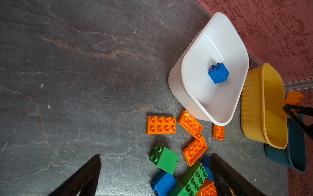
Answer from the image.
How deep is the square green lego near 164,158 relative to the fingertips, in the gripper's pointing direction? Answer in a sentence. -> For the fingertips to be even with the square green lego near 164,158, the arm must advance 6.6 cm.
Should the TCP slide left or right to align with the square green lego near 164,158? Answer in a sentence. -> For alignment with the square green lego near 164,158, the direction of travel is right.
